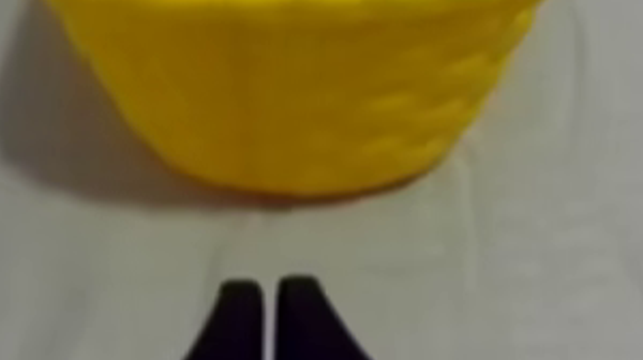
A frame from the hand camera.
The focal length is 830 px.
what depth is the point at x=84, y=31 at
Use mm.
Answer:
278 millimetres
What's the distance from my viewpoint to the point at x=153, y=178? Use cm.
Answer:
35.1 centimetres
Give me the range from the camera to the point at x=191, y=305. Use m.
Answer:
0.310 metres
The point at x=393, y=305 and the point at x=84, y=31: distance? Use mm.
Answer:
151 millimetres
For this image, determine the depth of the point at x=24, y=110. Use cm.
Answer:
38.0 centimetres
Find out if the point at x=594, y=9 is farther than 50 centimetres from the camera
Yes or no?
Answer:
No
